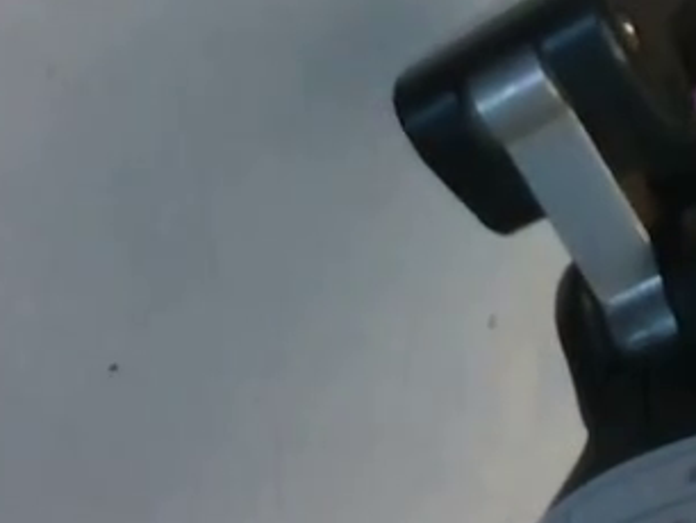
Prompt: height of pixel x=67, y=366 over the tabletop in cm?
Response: 0.0 cm.

